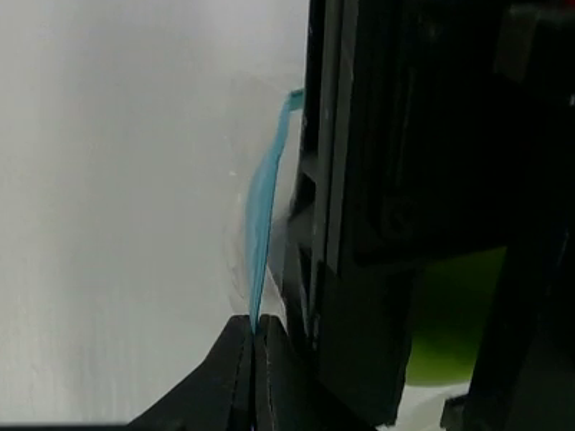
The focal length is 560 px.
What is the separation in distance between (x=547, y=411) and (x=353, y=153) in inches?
2.46

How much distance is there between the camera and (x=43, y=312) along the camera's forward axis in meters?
0.22

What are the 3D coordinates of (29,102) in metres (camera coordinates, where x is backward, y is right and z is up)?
(-0.234, -0.109, 0.048)

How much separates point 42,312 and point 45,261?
21 millimetres

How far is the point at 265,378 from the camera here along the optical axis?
96mm

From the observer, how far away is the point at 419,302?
120 mm

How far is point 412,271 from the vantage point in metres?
0.11

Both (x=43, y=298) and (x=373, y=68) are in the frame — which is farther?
(x=43, y=298)

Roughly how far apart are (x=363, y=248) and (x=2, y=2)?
218 millimetres

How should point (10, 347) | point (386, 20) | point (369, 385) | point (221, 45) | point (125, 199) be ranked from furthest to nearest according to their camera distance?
point (221, 45)
point (125, 199)
point (10, 347)
point (369, 385)
point (386, 20)

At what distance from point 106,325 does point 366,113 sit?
18.4cm

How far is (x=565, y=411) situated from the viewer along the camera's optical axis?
0.11 meters

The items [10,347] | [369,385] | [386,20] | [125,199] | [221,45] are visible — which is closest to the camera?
[386,20]

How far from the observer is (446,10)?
0.08 metres

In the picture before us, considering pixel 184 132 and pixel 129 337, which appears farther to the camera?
pixel 184 132

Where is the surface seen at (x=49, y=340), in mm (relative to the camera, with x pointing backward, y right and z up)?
(-223, -99, -52)

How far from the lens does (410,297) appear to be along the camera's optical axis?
0.360 ft

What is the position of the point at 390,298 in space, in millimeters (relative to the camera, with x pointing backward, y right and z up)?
(-109, 20, -16)

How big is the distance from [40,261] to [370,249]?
0.578 ft

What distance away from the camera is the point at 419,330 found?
0.12 m

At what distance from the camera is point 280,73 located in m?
0.27

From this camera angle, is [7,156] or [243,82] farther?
[243,82]

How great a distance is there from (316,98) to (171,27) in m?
0.19
